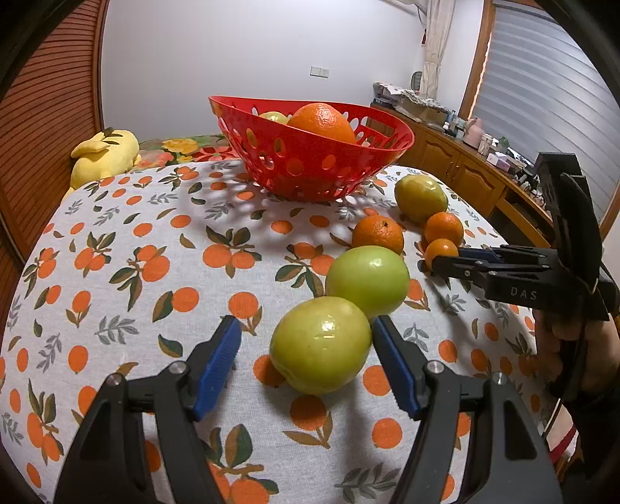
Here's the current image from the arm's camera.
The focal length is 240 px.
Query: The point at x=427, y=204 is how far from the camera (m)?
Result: Around 0.244 m.
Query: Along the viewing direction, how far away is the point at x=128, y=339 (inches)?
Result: Approximately 4.6 in.
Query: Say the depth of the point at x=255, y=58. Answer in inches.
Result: It's 54.7 in away.
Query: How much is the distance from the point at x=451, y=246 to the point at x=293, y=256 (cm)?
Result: About 15.4 cm apart.
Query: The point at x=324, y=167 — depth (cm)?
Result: 19.5 cm.
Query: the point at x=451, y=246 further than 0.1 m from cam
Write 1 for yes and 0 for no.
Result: 1
